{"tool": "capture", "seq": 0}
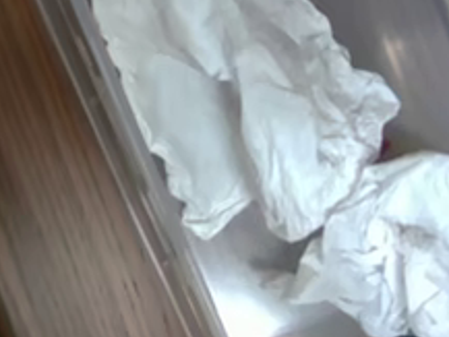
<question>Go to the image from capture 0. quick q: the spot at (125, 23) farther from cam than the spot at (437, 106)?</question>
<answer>No.</answer>
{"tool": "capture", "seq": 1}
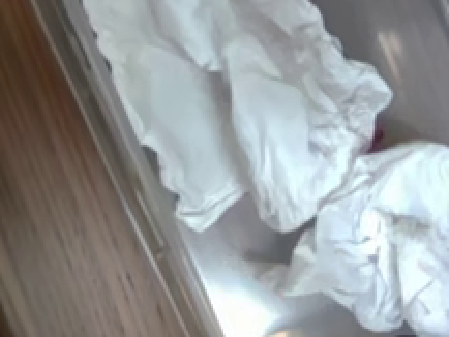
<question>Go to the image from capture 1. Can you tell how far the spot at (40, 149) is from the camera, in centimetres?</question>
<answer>31.2 cm.</answer>
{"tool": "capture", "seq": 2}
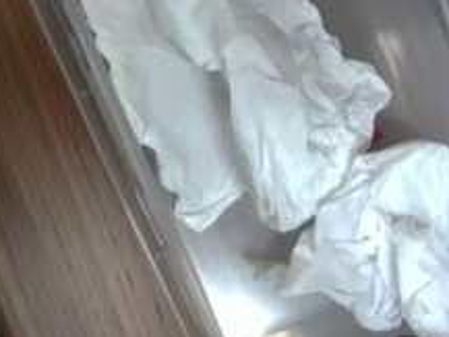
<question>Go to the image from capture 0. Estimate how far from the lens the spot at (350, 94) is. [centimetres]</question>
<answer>30.8 cm.</answer>
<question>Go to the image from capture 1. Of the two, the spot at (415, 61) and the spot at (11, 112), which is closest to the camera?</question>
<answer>The spot at (11, 112).</answer>
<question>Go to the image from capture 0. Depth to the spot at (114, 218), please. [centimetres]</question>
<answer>32.5 cm.</answer>
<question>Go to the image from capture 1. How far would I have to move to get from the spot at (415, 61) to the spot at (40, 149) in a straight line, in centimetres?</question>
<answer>18.7 cm.</answer>
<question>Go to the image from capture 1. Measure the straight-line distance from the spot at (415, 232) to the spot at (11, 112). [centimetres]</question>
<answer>19.1 cm.</answer>
